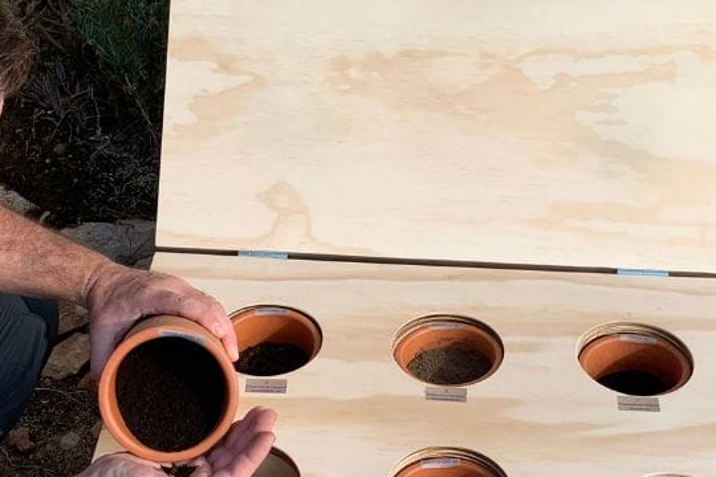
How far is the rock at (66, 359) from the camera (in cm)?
309.0
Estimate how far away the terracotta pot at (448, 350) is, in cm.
220.9
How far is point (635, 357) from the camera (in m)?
2.201
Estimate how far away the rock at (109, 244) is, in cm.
324.2
